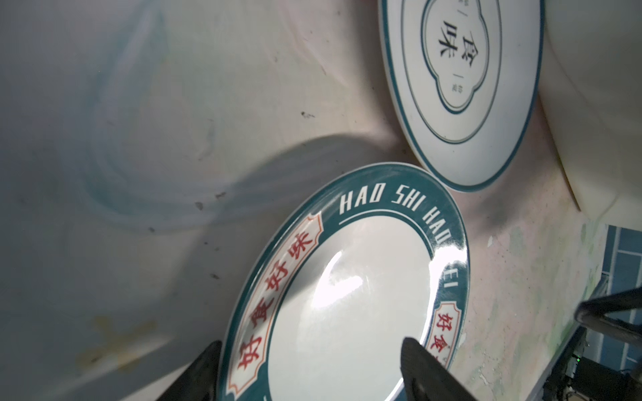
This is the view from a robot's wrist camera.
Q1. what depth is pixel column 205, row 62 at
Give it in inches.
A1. About 3.3 in.

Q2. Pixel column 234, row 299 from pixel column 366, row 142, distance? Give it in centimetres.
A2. That's roughly 10.3 cm.

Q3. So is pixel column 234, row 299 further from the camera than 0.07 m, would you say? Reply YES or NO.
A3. YES

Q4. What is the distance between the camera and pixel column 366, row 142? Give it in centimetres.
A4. Estimated at 12.8 cm.

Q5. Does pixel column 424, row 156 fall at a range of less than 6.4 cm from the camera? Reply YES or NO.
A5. NO

